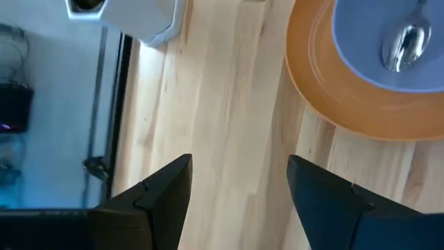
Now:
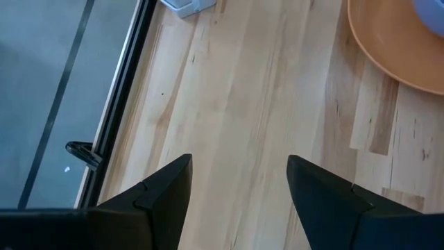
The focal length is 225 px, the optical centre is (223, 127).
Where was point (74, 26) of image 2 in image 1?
hidden
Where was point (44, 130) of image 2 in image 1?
[91, 117]
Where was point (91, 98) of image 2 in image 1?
hidden
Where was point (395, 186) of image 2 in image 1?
hidden
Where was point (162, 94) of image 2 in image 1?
[145, 119]
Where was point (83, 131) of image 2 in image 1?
hidden
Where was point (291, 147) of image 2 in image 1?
[244, 170]
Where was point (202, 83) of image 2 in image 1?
[174, 111]
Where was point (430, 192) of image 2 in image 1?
hidden
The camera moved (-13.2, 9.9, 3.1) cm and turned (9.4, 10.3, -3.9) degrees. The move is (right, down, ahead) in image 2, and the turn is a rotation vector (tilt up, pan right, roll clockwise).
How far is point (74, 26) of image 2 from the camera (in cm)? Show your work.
Same point in image 1: hidden, so can't triangulate
Depth by eye ≈ 178.2 cm
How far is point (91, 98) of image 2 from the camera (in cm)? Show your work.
Same point in image 1: hidden, so can't triangulate
Depth by eye ≈ 161.1 cm
